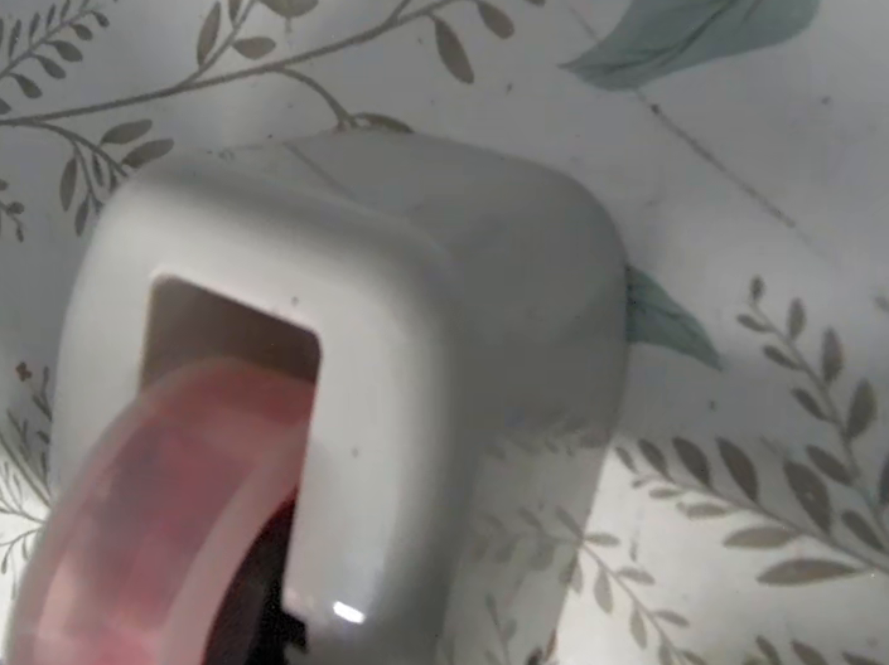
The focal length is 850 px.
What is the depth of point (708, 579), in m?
0.116
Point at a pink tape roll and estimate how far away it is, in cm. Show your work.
Location: (182, 489)
Edges: (29, 565), (216, 617)
Span in the image = sqrt((216 - 29)^2 + (617 - 565)^2) = 194 px
True span ≈ 2.0 cm
Depth = focal length * true span / span in the image = 850 * 2.0 / 194 = 8.8 cm
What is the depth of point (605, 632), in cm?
12.4
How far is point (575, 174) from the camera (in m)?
0.120
